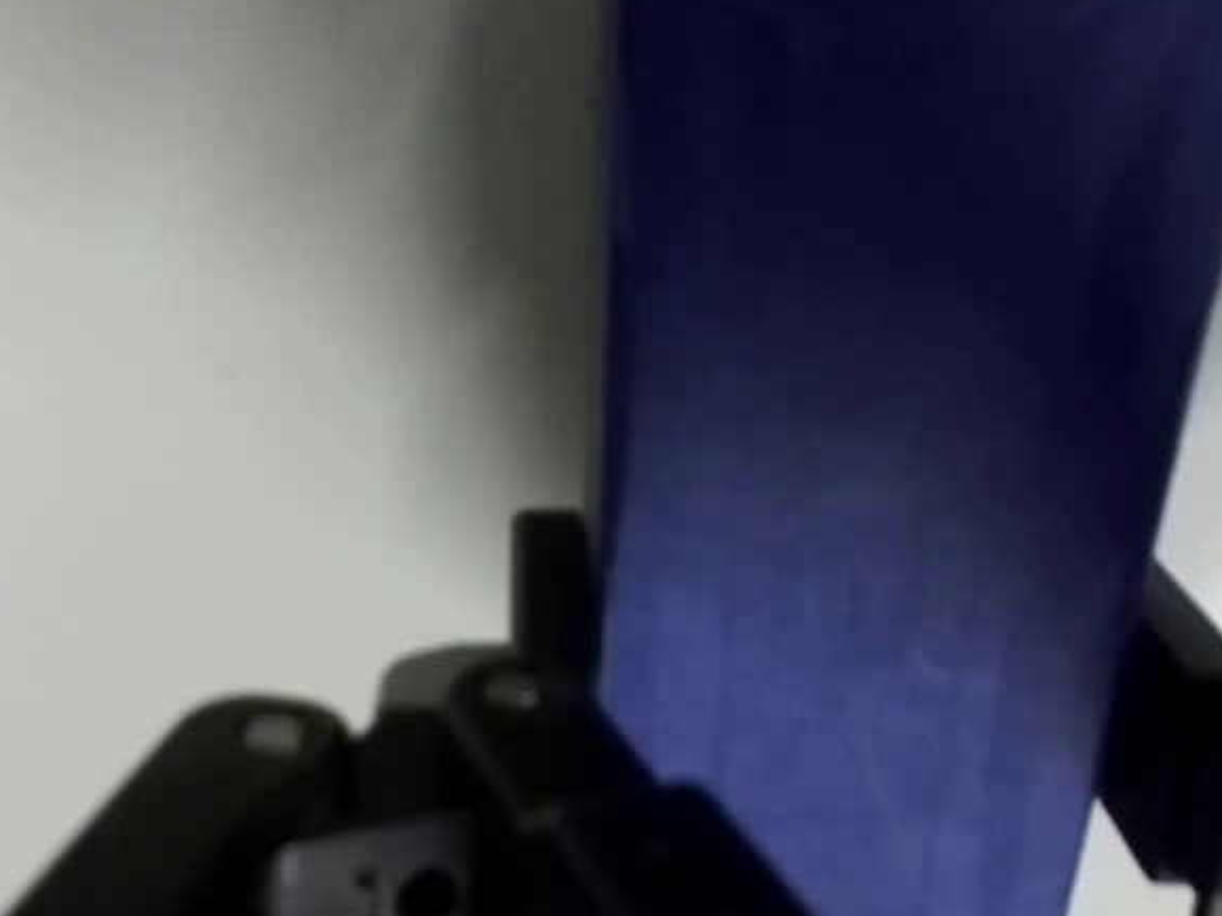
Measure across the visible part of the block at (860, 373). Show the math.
True span ≈ 4.9 cm
Opposite edges: (608, 367), (1189, 381)
Span in pixels = √((1189 - 608)² + (381 - 367)²) = 581 px
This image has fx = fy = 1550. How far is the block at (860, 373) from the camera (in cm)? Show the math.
Depth = focal length × true span / span in pixels = 1550 × 4.9 / 581 = 13.1 cm
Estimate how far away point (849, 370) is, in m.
0.131
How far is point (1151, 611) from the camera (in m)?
0.141
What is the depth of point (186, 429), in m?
0.182
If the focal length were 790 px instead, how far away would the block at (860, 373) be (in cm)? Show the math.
Depth = focal length × true span / span in pixels = 790 × 4.9 / 581 = 6.7 cm
